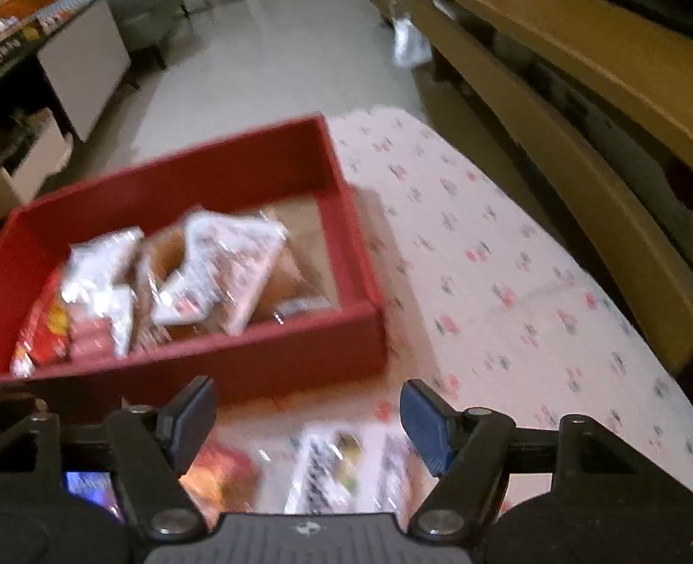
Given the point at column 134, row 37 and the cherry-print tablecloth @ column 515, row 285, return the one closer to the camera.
The cherry-print tablecloth @ column 515, row 285 is nearer.

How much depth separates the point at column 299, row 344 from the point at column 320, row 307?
by 7.2 cm

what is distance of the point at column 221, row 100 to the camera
Depth: 118.2 cm.

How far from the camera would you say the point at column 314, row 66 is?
Approximately 124.8 cm.

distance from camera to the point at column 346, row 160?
Around 40.1 cm.

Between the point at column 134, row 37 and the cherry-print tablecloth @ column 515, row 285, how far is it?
About 158.3 cm, straight-line.

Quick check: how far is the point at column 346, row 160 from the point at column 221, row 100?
About 94.7 cm.

